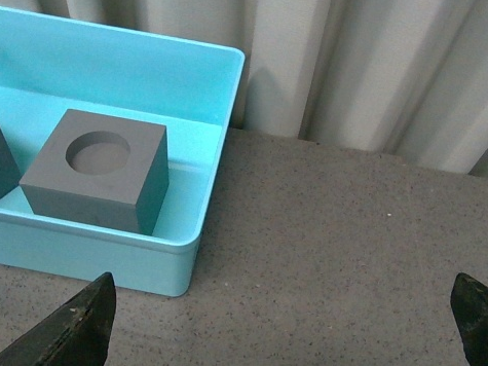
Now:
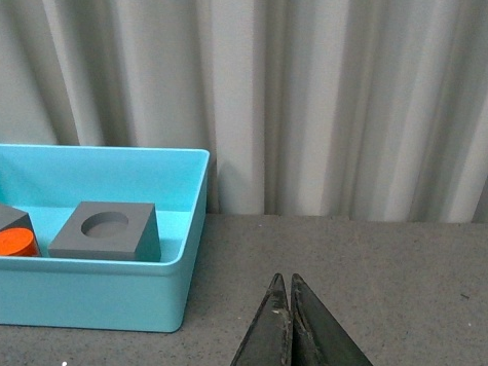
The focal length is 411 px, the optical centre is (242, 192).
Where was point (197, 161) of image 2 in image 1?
[228, 64]
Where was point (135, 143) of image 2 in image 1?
[145, 20]
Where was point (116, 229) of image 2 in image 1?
[114, 158]
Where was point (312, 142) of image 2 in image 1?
[384, 60]
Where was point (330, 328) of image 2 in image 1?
on the gripper
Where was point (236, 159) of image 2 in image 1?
[278, 68]
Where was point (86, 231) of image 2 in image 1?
[73, 158]
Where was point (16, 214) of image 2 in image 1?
out of view
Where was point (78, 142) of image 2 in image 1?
[67, 8]
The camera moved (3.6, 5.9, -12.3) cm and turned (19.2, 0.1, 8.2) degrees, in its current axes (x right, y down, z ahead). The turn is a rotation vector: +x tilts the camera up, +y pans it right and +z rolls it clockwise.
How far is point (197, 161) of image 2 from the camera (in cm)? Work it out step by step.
In image 1: (228, 64)
Lens distortion: small
Corrected for the turn = (228, 64) rotated by (-19.2, -0.1, -8.2) degrees = (220, 208)
Disparity in y = 208 - 161 = 47 px
Pixels from centre = 208 - 192 = 16 px
Depth = (focal length · move down - pixels from centre · move ahead) / disparity = (411 · 5.9 - 16 · (-12.3)) / 47 = (2424.9 - (-196.8)) / 47 = 2621.7 / 47 = 55.8 cm
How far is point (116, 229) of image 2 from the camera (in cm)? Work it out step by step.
In image 1: (114, 158)
Lens distortion: small
Corrected for the turn = (114, 158) rotated by (-19.2, -0.1, -8.2) degrees = (115, 317)
Disparity in y = 317 - 229 = 88 px
Pixels from centre = 317 - 192 = 125 px
Depth = (focal length · move down - pixels from centre · move ahead) / disparity = (411 · 5.9 - 125 · (-12.3)) / 88 = (2424.9 - (-1537.5)) / 88 = 3962.4 / 88 = 45.0 cm
